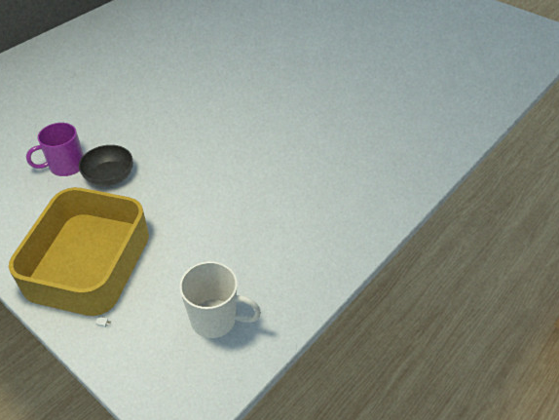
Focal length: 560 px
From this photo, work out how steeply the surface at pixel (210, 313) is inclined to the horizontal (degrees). 88°.
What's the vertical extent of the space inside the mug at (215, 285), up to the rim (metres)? 0.10 m.
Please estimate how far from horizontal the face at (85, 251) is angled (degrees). 0°.
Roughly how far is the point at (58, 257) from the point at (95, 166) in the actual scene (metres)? 0.25 m.
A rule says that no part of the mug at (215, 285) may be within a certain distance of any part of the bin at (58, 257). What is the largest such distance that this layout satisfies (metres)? 0.13 m.
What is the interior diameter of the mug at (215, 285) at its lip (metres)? 0.09 m.
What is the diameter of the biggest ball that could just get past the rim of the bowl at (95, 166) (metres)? 0.11 m.
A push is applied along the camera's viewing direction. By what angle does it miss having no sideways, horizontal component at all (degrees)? 43°.
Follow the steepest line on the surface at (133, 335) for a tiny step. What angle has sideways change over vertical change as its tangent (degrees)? 90°.
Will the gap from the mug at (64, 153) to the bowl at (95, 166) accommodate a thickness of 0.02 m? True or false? False.
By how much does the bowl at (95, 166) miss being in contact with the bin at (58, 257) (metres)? 0.06 m.
